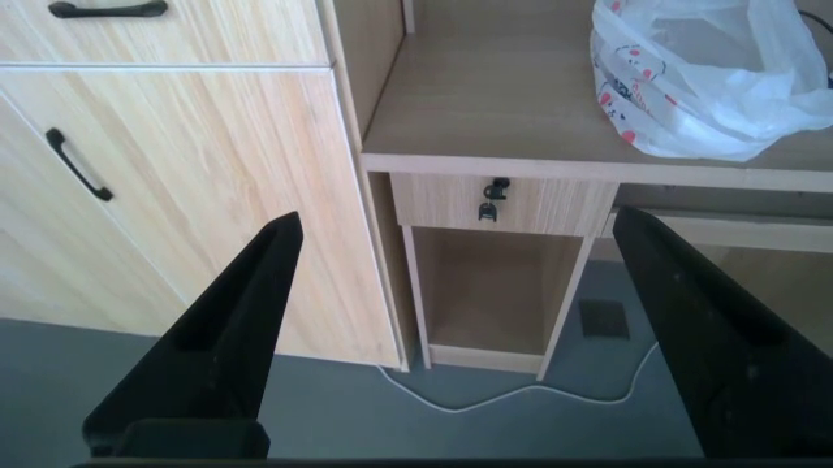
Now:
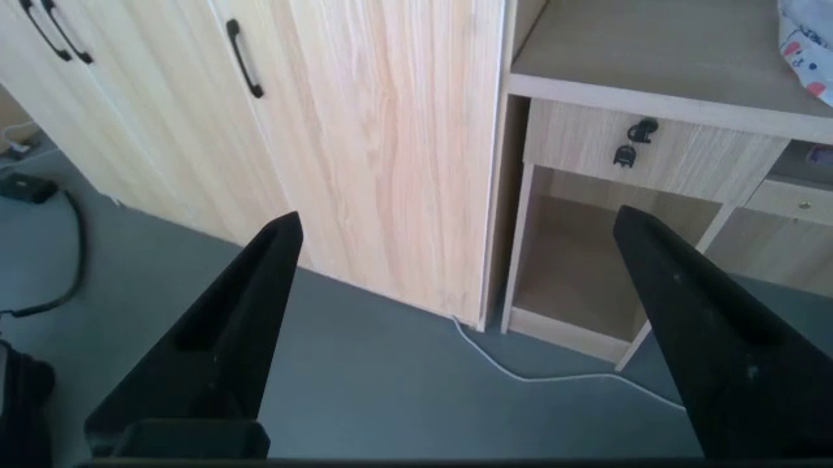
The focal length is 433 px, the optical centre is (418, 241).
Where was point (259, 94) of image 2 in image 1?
[108, 197]
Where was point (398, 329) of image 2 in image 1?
[323, 388]
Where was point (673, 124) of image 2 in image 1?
[522, 180]
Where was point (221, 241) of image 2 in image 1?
[115, 333]
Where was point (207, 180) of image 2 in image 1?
[77, 281]
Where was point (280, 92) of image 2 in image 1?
[131, 193]
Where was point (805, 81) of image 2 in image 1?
[619, 129]
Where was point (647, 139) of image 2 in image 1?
[502, 196]
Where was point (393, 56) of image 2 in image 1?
[241, 149]
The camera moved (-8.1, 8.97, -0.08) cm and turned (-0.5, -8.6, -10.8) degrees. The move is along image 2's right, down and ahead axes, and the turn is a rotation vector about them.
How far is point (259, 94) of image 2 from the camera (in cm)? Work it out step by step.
Same point in image 1: (108, 197)
Lens distortion: small
With the camera's turn undone = (108, 197) rotated by (0.5, 8.6, 10.8) degrees = (209, 150)
Parallax in y = 150 - 94 = 56 px
Pixels from centre = 150 - 241 = -91 px
Depth = (focal length × move down - pixels from centre × move ahead) / parallax = (433 × 8.97 - (-91) × (-0.08)) / 56 = (3884.01 - 7.28) / 56 = 3876.73 / 56 = 69.2 cm
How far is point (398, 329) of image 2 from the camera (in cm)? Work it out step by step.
Same point in image 1: (323, 388)
Lens distortion: small
With the camera's turn undone = (323, 388) rotated by (0.5, 8.6, 10.8) degrees = (365, 366)
Parallax in y = 366 - 329 = 37 px
Pixels from centre = 366 - 241 = 125 px
Depth = (focal length × move down - pixels from centre × move ahead) / parallax = (433 × 8.97 - 125 × (-0.08)) / 37 = (3884.01 - (-10)) / 37 = 3894.01 / 37 = 105.2 cm
